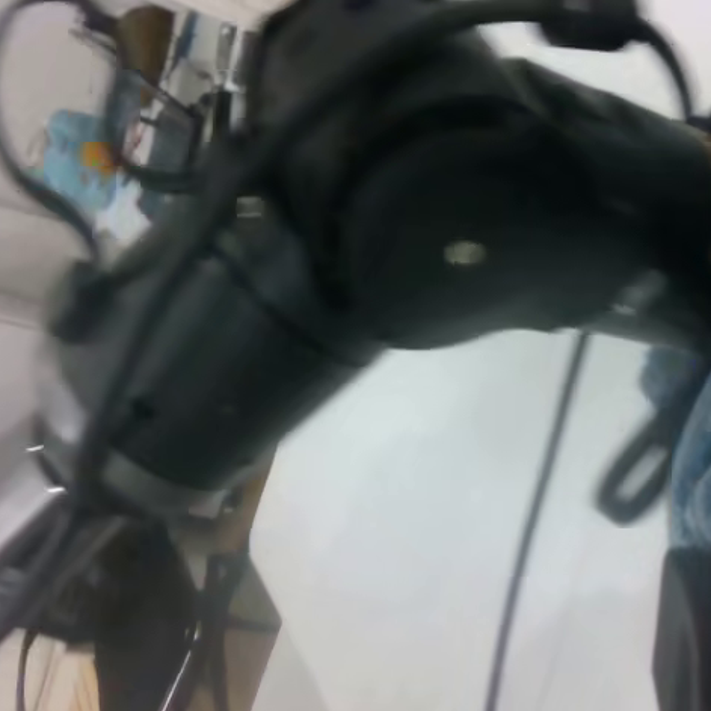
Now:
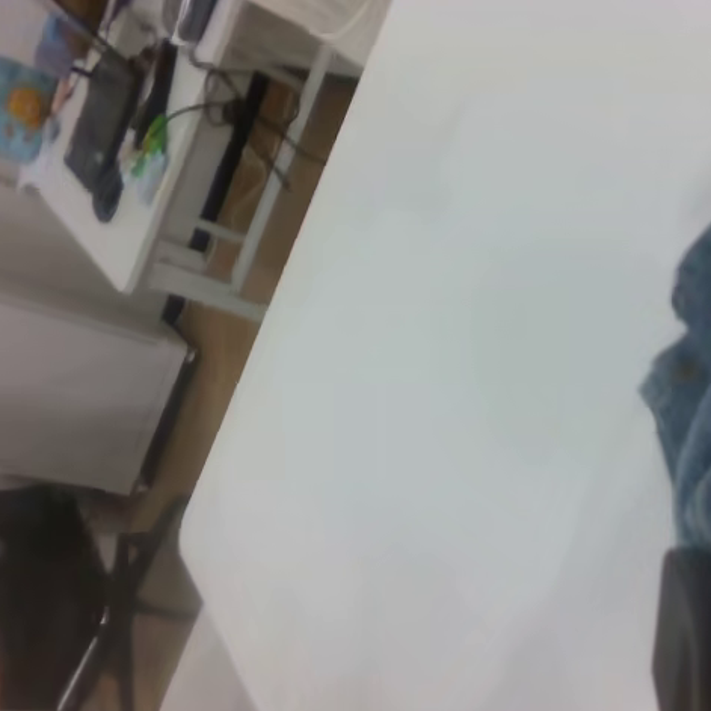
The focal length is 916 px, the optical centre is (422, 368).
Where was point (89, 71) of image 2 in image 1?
[154, 120]
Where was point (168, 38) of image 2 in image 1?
[223, 84]
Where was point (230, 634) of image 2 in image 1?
[292, 634]
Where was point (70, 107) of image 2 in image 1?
[138, 154]
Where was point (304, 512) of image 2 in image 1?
[352, 517]
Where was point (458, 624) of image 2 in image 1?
[487, 609]
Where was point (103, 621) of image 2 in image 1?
[191, 642]
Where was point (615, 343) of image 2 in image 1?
[613, 342]
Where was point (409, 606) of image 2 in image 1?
[445, 595]
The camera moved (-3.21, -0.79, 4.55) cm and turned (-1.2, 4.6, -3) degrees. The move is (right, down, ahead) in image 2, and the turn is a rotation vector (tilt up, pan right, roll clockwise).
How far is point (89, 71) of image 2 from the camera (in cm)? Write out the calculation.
Same point in image 1: (154, 120)
Lens distortion: small
Without the rotation = (154, 120) rotated by (1.2, -4.6, 3) degrees = (85, 76)
Disparity in y = 76 − 71 = 5 px, too small to triangulate
Depth ≈ 223.6 cm
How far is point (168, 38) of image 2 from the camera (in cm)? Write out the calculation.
Same point in image 1: (223, 84)
Lens distortion: small
Without the rotation = (223, 84) rotated by (1.2, -4.6, 3) degrees = (159, 44)
Disparity in x = 159 − 168 = -9 px, too small to triangulate
Depth ≈ 171.4 cm
